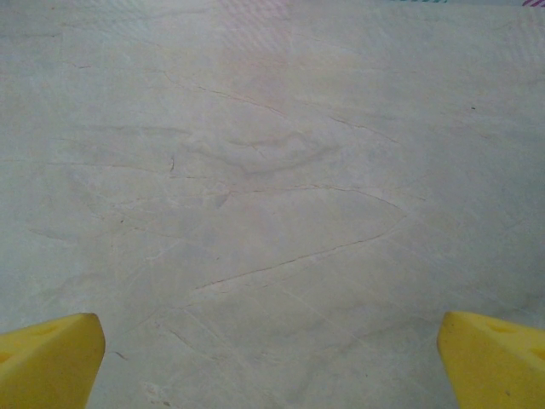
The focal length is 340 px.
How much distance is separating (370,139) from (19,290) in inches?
8.34

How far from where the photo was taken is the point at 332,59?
0.282m

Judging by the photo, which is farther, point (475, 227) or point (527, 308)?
point (475, 227)

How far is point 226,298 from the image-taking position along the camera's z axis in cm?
15.3

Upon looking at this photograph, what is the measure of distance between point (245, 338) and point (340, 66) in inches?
9.05

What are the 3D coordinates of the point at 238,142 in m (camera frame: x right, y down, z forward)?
(-0.019, -0.040, 0.215)

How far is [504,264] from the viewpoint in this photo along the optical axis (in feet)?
0.550

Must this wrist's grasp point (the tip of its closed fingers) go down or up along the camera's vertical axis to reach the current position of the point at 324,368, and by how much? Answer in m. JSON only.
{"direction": "down", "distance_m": 0.031}

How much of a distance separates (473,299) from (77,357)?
162 mm

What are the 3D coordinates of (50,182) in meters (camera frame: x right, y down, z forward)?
(-0.125, -0.013, 0.190)

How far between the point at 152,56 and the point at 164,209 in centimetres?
16.1

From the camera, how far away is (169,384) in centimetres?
13.0

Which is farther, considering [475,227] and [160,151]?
[160,151]

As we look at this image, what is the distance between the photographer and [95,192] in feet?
0.614

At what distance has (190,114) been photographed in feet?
0.759

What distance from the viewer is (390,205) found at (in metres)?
0.188

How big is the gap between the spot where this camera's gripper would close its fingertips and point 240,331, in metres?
0.056

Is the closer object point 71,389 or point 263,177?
point 71,389

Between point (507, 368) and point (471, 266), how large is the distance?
11.1 cm

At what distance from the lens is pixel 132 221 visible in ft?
0.577

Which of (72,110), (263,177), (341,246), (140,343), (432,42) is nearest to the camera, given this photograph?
(140,343)

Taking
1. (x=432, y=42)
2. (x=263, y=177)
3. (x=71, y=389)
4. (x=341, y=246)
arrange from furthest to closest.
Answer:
(x=432, y=42), (x=263, y=177), (x=341, y=246), (x=71, y=389)

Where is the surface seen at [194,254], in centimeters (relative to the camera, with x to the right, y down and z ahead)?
(-3.6, 2.4, 16.6)

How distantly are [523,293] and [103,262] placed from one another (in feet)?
0.664

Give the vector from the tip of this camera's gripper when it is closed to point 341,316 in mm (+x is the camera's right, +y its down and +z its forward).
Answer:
(32, 14, 56)

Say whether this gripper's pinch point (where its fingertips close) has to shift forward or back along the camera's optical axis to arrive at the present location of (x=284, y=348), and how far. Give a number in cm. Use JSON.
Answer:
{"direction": "forward", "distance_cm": 4.7}

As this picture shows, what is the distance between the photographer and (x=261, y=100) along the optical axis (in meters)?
0.243
